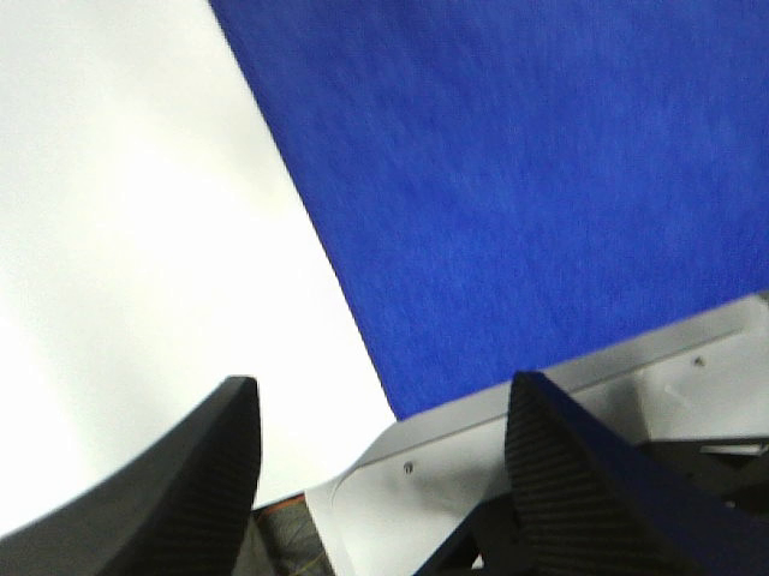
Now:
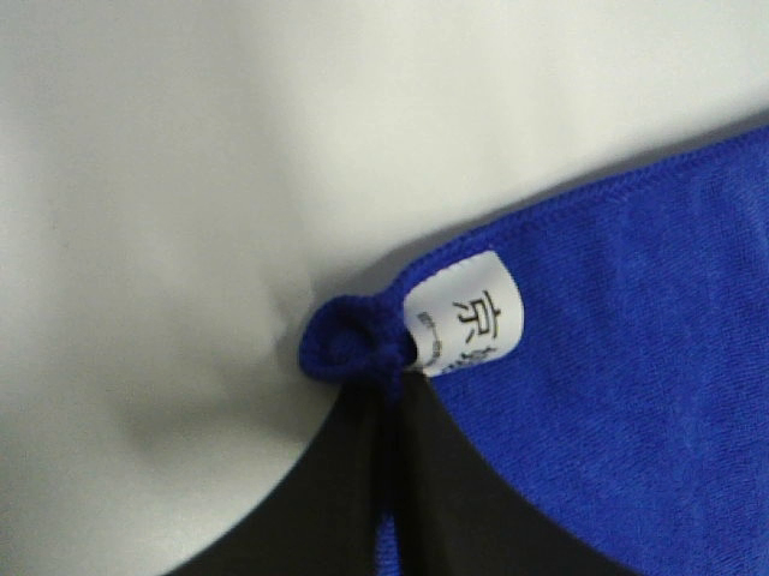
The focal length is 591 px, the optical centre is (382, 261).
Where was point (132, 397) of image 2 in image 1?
out of view
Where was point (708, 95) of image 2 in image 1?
out of view
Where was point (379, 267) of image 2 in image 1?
out of view
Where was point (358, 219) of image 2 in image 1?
out of view
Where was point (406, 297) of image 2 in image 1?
out of view
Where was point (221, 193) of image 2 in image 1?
out of view
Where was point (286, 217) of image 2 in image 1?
out of view
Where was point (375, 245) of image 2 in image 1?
out of view
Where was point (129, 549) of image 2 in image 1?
out of view
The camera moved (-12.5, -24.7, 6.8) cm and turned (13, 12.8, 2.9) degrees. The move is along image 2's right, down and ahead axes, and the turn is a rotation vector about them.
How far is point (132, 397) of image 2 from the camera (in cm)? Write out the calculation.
Same point in image 1: out of view, so can't triangulate
Depth by eye ≈ 10.8 cm
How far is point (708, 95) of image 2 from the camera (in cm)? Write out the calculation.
Same point in image 1: out of view, so can't triangulate
Depth by eye ≈ 15.0 cm
